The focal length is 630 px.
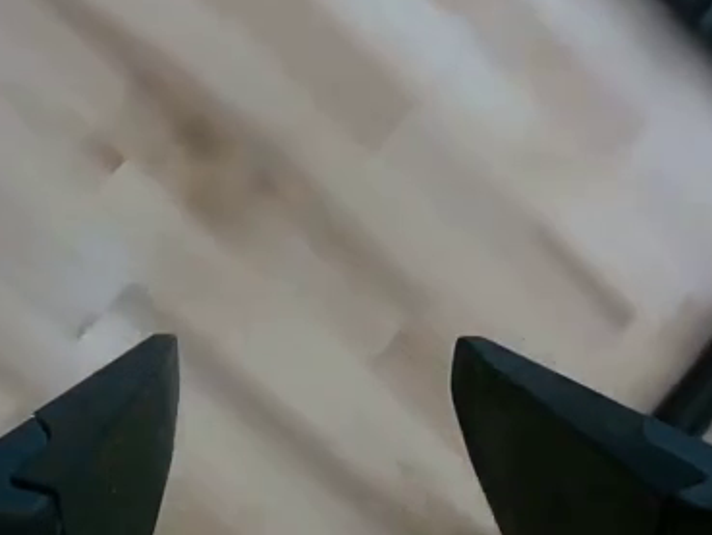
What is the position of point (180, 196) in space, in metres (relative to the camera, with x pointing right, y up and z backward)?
(-0.093, 0.038, -0.323)

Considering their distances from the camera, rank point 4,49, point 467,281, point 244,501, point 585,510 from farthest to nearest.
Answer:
1. point 467,281
2. point 244,501
3. point 4,49
4. point 585,510

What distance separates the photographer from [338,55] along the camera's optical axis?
342 millimetres

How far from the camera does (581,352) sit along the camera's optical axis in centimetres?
38.4

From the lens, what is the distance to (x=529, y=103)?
37.0 centimetres

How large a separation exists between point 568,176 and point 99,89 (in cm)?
26.5

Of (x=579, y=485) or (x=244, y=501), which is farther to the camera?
(x=244, y=501)

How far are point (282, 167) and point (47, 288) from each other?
139mm

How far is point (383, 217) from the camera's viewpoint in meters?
0.351

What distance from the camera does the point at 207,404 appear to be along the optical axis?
0.331 metres

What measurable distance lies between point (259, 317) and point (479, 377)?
0.248 meters

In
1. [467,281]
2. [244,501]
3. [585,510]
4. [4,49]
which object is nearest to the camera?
[585,510]

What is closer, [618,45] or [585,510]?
[585,510]

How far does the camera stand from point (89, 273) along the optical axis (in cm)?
31.3

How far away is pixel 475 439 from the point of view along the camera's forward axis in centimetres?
10.1

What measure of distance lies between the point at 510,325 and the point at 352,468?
121 mm

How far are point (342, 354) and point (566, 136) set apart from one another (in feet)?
0.587

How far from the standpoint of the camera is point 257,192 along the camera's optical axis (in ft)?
1.094

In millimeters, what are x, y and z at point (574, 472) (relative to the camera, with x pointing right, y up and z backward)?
(25, -24, -77)

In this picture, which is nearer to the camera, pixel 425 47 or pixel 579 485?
pixel 579 485

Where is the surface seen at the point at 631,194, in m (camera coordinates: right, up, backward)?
(0.159, 0.043, -0.388)

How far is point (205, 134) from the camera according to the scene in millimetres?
325

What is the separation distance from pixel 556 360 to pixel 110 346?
25.1cm
